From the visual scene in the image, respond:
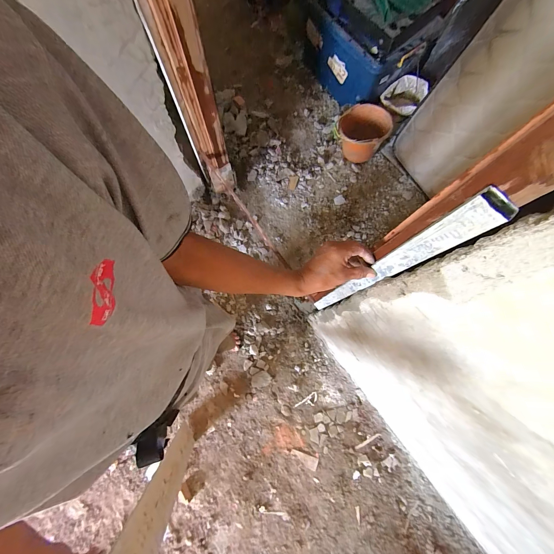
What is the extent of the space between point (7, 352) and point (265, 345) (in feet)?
4.231

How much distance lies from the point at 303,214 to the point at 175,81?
86.1 cm

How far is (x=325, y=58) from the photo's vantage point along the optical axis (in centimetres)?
155.1

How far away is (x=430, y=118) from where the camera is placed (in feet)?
4.439

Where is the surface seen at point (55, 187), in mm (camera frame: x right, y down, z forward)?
(-129, -52, 156)

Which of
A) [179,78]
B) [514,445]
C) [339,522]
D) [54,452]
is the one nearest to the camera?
[54,452]

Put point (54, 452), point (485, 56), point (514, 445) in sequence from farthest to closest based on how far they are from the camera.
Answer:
point (485, 56), point (514, 445), point (54, 452)

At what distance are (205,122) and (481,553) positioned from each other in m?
2.129

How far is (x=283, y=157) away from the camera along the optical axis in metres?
1.594

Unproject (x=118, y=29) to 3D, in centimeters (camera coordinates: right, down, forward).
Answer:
(-38.9, -60.7, 65.6)

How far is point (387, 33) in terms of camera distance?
126.7 centimetres

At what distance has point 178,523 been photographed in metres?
1.234

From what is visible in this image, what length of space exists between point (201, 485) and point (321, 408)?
2.220ft

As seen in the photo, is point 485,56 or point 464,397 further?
point 485,56

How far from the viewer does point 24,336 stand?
0.164 metres

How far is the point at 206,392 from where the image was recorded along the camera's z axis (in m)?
1.380

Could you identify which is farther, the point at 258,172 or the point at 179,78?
the point at 258,172

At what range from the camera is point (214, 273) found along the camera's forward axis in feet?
1.367

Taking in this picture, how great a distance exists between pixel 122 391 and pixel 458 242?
0.411 metres

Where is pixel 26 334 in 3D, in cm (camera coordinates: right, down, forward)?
(-15.5, 3.5, 16.5)

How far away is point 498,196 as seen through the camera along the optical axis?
0.236 metres

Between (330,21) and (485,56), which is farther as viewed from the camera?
(330,21)

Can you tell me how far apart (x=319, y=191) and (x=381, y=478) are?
150.9 centimetres
